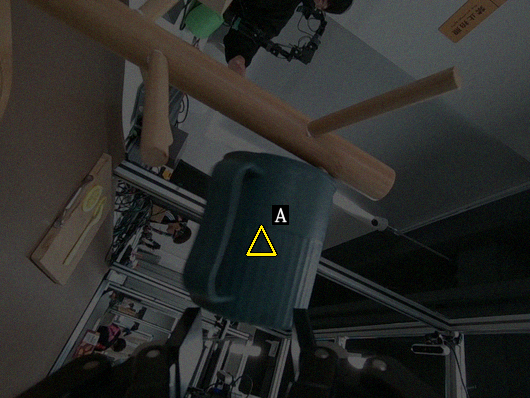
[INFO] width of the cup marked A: 6.8 centimetres
